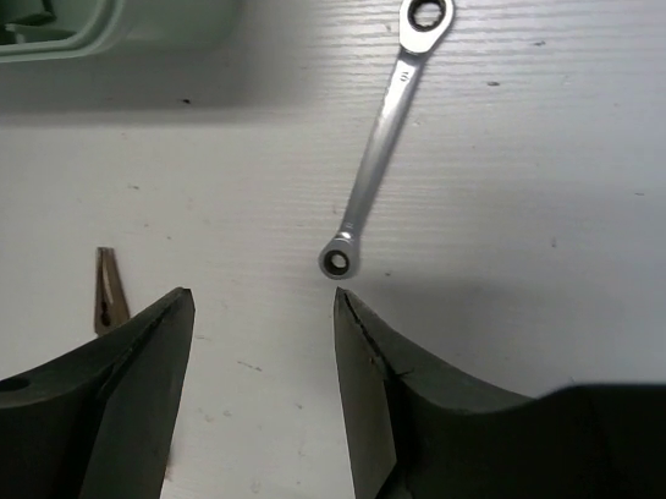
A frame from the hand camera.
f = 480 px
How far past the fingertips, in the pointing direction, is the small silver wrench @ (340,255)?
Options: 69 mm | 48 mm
69 mm
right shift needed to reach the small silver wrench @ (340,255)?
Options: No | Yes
Yes
